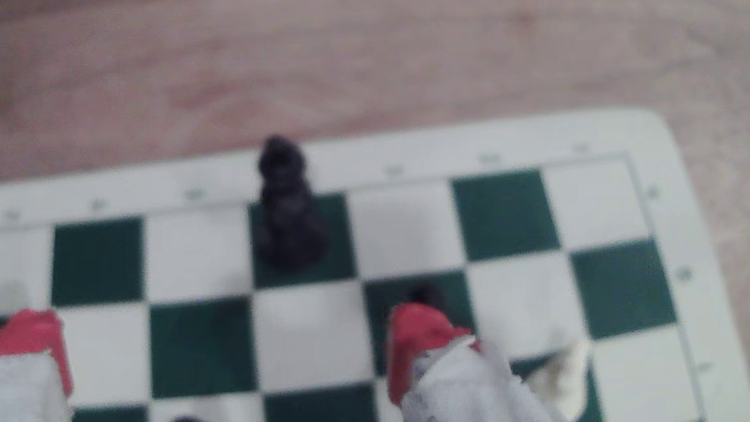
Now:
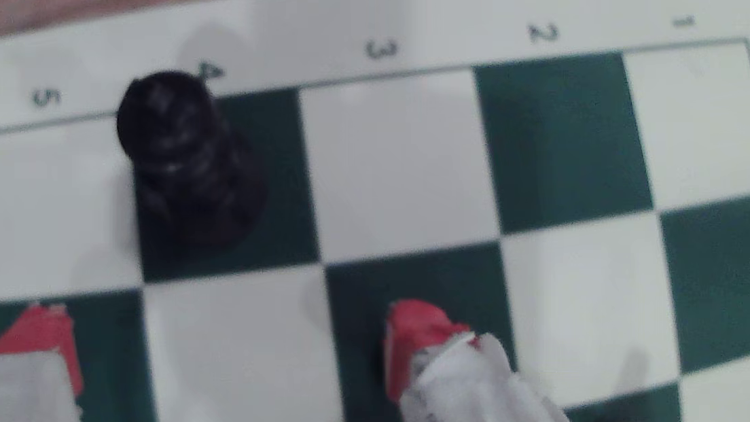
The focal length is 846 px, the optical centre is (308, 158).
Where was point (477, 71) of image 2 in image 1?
[450, 180]
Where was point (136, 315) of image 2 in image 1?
[247, 309]
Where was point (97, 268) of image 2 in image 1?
[225, 284]
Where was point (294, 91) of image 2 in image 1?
[343, 192]
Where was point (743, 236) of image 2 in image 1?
[628, 263]
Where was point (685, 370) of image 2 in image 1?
[592, 340]
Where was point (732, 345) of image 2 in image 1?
[625, 326]
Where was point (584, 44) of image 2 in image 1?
[515, 163]
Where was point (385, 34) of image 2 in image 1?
[395, 163]
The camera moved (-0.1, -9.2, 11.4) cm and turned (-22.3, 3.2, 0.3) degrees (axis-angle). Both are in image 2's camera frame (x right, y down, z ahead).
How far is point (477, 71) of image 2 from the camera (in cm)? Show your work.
In image 1: (450, 180)
Lens distortion: small
Without the rotation = (450, 180) rotated by (22.3, -3.2, -0.3) degrees = (409, -163)
Parallax in y = -163 - 71 = -234 px
Pixels from centre = -163 - 158 = -321 px
Depth = (focal length · move down - pixels from centre · move ahead) / parallax = (846 · (-9.2) - (-321) · 11.4) / (-234) = (-7783.2 - (-3659.4)) / (-234) = -4123.8 / (-234) = 17.6 cm
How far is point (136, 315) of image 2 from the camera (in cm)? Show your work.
In image 1: (247, 309)
Lens distortion: small
Without the rotation = (247, 309) rotated by (22.3, -3.2, -0.3) degrees = (198, -24)
Parallax in y = -24 - 315 = -339 px
Pixels from centre = -24 - 158 = -182 px
Depth = (focal length · move down - pixels from centre · move ahead) / parallax = (846 · (-9.2) - (-182) · 11.4) / (-339) = (-7783.2 - (-2074.8)) / (-339) = -5708.4 / (-339) = 16.8 cm
